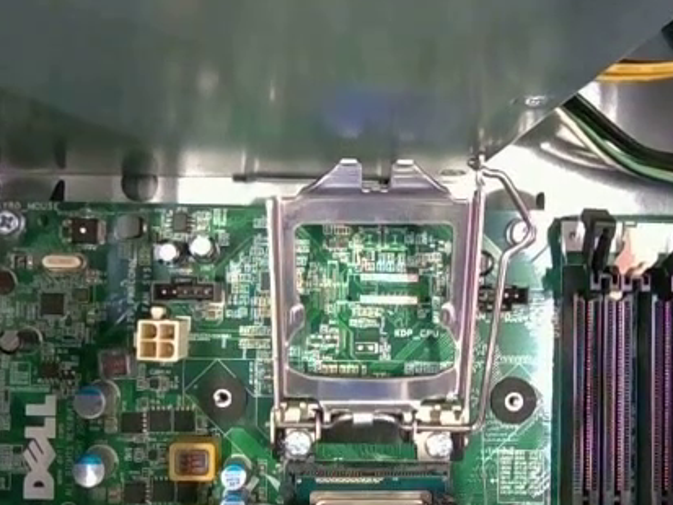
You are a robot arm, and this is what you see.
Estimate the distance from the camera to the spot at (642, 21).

0.073 m

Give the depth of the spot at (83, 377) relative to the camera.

0.164 m

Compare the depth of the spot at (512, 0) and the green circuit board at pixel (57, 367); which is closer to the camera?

the spot at (512, 0)

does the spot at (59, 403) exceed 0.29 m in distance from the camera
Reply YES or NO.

NO

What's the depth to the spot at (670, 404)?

0.163 m

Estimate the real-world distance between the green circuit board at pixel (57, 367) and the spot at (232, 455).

0.050 m

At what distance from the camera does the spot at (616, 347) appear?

0.165 m

